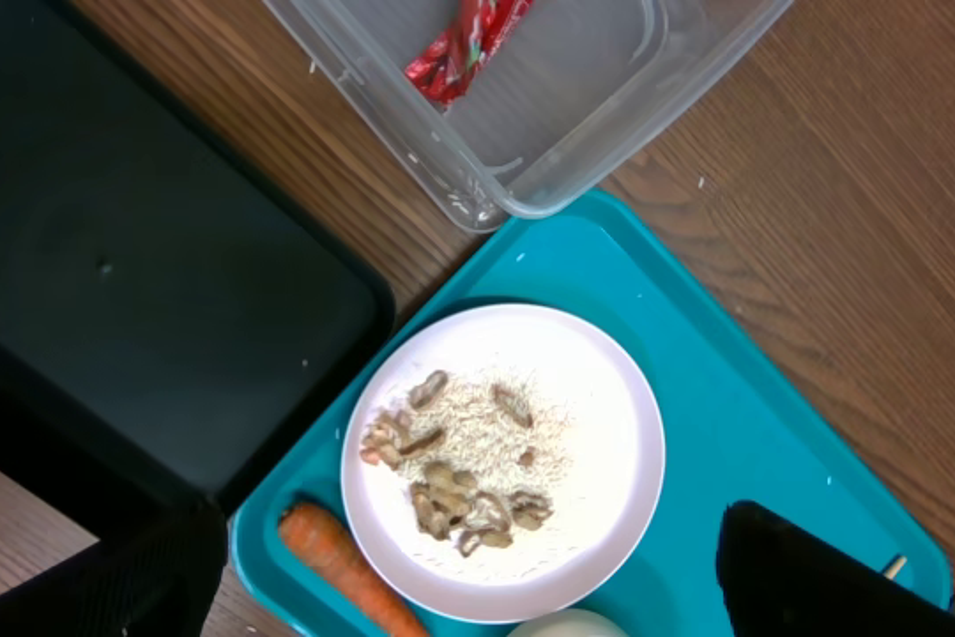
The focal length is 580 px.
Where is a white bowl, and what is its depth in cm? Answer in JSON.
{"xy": [533, 342], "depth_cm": 33.3}
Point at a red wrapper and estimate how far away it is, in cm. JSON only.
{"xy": [443, 71], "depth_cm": 30.1}
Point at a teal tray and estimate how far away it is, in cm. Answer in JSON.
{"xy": [580, 262], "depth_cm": 33.9}
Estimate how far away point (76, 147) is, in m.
0.292
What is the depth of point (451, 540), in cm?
34.0
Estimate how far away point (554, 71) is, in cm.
32.7
